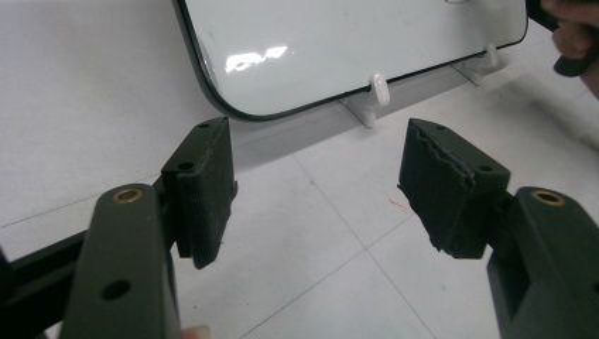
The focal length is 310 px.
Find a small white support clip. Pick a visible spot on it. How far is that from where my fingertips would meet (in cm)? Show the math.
Where the fingertips would meet: at (313, 156), depth ~ 10.8 cm
Small white support clip: at (362, 103), depth ~ 22.6 cm
Forward = object depth - fingertip depth = 22.6 - 10.8 = 11.8 cm
Right of the fingertips ~ 4.1 cm
Down from the fingertips ~ -4.4 cm
Total distance = sqrt(forward**2 + right**2 + down**2) = sqrt(11.8**2 + 4.1**2 + (-4.4)**2) = 13.2 cm
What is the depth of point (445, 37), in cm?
26.1
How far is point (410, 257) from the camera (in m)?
0.174
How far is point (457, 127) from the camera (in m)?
0.266
